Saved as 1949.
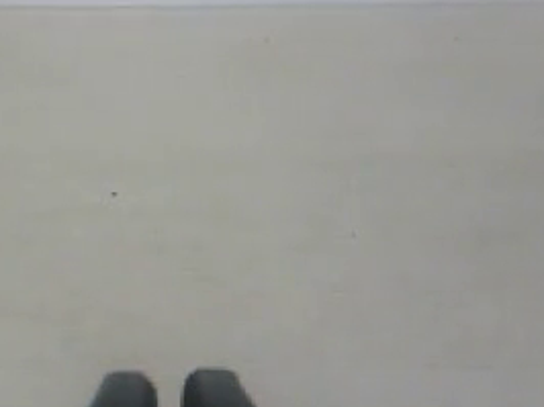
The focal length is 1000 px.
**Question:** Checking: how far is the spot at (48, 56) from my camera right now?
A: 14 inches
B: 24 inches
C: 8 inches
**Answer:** B

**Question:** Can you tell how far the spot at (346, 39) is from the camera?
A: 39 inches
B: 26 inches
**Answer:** B

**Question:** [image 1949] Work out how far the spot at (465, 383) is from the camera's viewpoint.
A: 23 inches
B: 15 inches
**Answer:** B

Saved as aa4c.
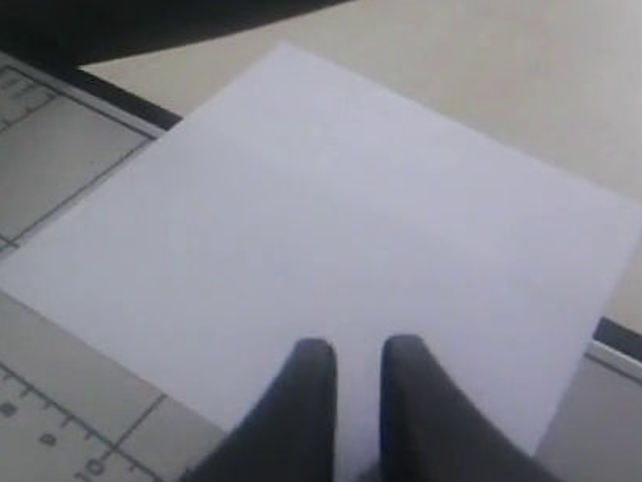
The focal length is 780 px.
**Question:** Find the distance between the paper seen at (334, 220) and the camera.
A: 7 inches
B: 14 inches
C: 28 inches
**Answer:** A

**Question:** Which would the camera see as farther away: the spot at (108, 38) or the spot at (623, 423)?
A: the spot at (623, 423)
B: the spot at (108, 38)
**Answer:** B

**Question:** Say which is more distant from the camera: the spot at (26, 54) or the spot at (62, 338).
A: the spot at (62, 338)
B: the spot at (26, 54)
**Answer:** B

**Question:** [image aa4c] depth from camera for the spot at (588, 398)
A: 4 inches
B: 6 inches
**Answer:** B

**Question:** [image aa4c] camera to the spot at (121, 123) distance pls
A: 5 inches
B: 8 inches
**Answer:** B

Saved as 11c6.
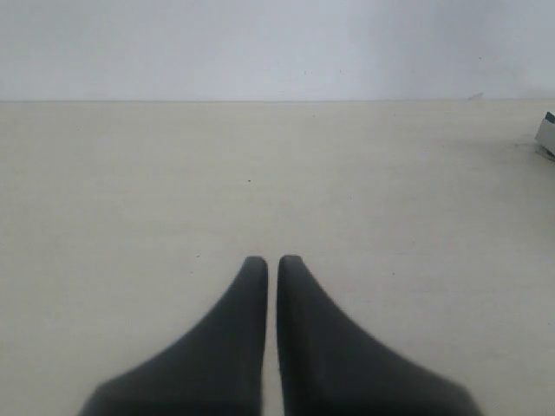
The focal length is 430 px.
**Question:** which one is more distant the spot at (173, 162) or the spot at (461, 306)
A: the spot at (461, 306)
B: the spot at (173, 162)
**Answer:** B

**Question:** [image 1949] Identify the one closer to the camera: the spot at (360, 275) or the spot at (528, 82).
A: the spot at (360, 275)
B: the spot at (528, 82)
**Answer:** A

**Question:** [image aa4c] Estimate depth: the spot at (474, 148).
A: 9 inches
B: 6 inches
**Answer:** A

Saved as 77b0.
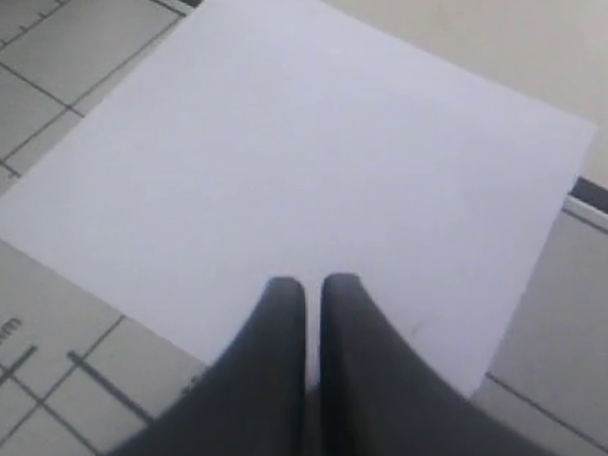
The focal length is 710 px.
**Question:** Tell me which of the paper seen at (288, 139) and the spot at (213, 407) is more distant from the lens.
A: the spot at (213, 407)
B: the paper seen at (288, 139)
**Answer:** B

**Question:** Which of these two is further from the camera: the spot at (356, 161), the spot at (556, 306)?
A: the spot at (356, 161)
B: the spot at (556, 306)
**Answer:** A

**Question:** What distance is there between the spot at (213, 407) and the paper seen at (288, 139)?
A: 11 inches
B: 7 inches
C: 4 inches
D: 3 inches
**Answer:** C

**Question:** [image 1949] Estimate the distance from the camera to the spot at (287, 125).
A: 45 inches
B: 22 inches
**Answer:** B

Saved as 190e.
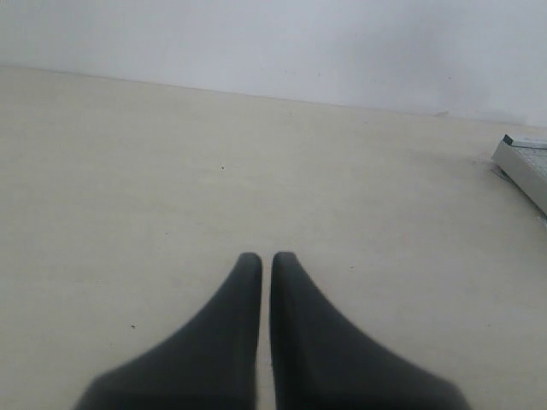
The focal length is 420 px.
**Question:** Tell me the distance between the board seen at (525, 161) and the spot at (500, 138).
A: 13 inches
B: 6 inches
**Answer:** B

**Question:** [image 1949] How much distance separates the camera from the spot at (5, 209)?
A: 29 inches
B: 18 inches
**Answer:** B

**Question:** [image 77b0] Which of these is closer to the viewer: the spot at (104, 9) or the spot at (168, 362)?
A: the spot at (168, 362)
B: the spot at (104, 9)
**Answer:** A

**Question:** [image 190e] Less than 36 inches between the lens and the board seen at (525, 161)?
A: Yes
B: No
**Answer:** A

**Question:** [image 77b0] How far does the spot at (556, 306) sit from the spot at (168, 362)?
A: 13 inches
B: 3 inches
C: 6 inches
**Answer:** B

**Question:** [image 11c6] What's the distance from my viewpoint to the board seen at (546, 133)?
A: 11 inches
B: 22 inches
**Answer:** B

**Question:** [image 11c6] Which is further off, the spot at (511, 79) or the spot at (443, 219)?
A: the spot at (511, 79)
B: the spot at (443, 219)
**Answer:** A

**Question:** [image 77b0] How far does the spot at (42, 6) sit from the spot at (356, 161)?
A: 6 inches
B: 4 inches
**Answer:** B

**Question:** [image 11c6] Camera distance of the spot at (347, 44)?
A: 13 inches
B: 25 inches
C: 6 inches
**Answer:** B

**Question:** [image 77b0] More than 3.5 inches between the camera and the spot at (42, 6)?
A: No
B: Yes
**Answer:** B

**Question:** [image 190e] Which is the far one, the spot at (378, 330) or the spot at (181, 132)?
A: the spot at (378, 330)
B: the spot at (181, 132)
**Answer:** B

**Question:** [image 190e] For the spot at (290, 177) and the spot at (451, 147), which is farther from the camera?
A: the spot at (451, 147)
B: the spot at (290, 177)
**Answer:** A

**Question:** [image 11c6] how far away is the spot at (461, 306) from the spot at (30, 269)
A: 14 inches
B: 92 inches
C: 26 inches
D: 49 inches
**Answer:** A

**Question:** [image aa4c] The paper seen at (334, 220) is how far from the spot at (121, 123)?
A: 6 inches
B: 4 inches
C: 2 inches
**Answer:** C

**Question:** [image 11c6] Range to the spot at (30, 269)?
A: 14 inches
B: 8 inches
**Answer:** A

